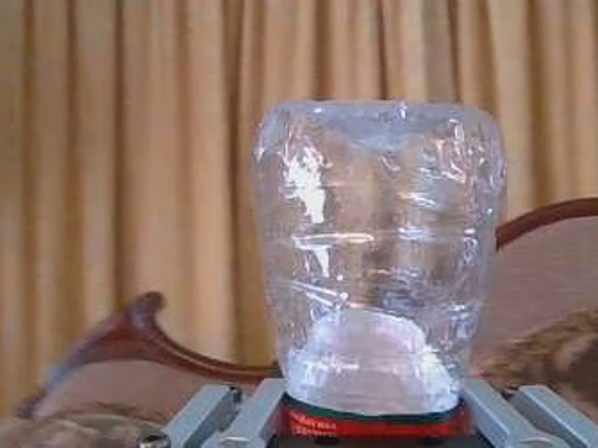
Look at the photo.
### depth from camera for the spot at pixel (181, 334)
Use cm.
225.4 cm

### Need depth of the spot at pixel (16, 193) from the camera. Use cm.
238.2 cm

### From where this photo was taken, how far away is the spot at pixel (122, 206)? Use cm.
232.9 cm

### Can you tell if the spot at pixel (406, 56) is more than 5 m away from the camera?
nope

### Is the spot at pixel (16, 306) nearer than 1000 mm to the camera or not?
nope

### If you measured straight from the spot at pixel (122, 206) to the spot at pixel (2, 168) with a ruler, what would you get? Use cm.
44.1 cm

